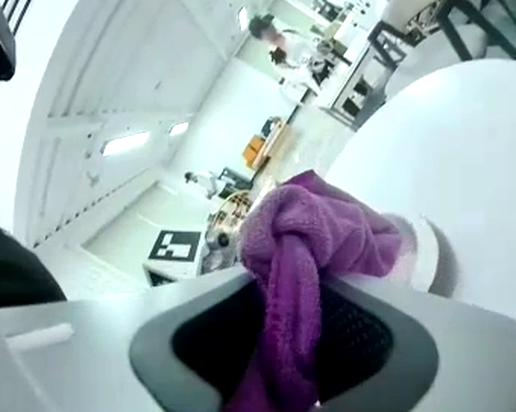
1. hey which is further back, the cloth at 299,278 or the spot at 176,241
the spot at 176,241
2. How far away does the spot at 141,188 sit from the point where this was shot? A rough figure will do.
491cm
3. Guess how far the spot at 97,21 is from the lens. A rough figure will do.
144cm
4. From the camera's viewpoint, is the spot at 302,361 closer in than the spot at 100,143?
yes
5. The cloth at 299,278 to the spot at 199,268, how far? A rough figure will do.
18cm
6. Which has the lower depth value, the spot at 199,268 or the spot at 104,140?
the spot at 199,268
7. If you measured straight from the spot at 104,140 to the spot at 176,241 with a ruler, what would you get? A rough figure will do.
350cm
